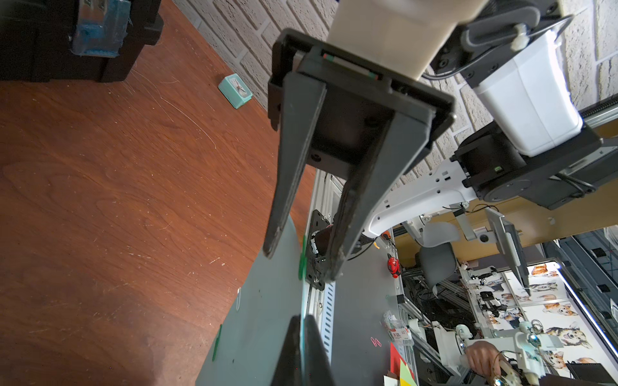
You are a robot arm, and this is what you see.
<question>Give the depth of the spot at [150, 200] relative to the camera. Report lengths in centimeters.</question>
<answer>29.8 centimeters</answer>
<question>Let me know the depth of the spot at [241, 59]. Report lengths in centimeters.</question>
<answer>58.4 centimeters</answer>
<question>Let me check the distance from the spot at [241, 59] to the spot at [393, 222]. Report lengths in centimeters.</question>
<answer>54.8 centimeters</answer>
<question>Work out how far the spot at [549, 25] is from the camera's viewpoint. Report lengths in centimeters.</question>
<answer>18.4 centimeters</answer>
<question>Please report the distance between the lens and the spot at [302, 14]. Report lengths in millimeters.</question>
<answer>506 millimeters</answer>
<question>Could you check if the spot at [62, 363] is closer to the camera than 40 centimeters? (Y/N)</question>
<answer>Y</answer>
